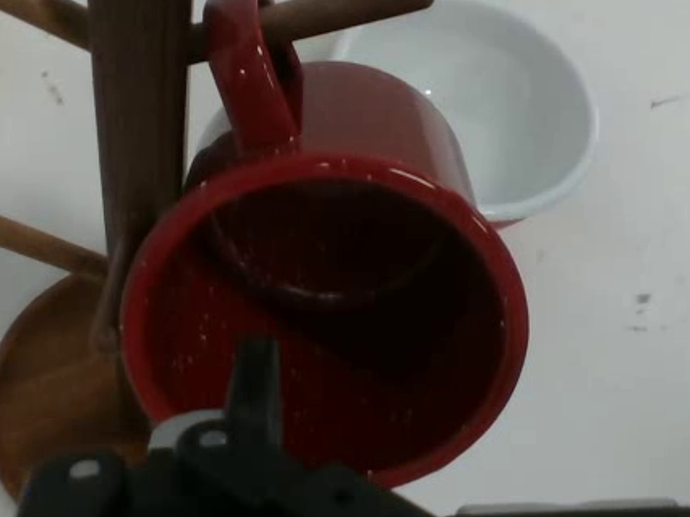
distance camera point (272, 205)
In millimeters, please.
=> It's 314 millimeters away.
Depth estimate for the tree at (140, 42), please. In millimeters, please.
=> About 220 millimeters from the camera.
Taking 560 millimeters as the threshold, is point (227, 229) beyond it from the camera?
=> no
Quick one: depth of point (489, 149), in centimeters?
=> Looks like 55.6 centimeters.
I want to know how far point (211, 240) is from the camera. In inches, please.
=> Approximately 12.0 inches.
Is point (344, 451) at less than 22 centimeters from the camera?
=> no
